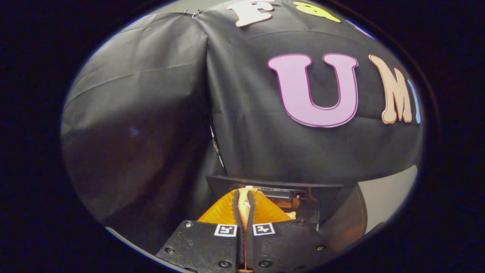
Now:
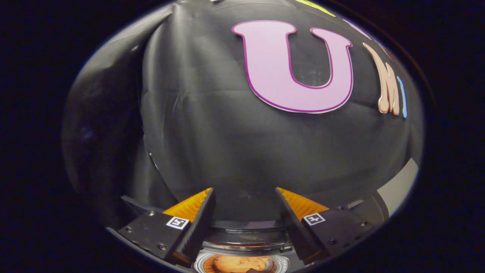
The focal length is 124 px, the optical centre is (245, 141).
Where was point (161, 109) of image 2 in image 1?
[227, 124]
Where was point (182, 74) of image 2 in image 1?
[239, 101]
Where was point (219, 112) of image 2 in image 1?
[266, 126]
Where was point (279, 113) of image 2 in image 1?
[305, 127]
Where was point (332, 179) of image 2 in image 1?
[347, 177]
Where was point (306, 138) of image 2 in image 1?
[324, 144]
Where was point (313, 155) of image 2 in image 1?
[330, 157]
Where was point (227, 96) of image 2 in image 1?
[271, 117]
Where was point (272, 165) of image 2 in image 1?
[301, 163]
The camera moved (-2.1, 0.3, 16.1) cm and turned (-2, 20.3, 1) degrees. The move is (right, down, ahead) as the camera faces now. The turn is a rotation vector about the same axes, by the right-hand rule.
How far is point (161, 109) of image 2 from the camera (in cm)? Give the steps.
Same point in image 1: (227, 124)
Lens distortion: too large to triangulate
Estimated depth ≈ 23.5 cm
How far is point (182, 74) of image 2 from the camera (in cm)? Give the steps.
Same point in image 1: (239, 101)
Lens distortion: too large to triangulate
Estimated depth ≈ 22.7 cm
